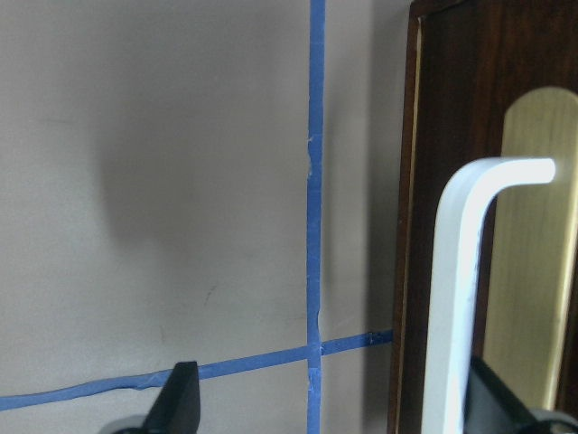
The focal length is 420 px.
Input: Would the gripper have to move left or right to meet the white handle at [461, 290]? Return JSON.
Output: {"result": "right"}
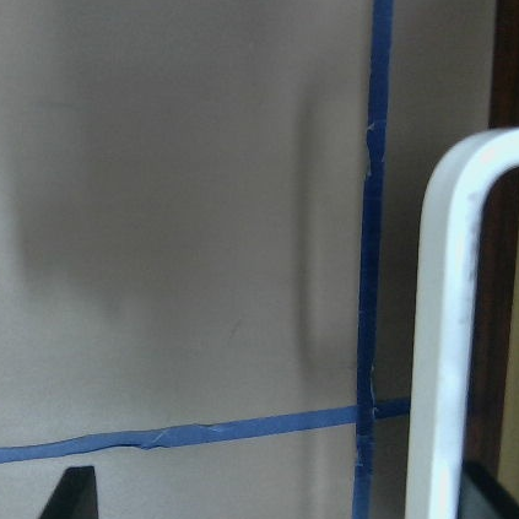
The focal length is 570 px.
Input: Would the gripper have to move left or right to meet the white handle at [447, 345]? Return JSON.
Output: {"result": "right"}
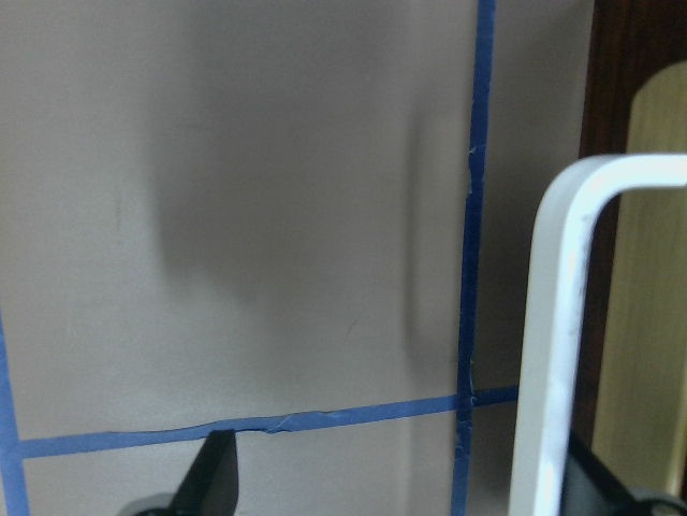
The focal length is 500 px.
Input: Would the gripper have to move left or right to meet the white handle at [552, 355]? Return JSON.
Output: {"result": "right"}
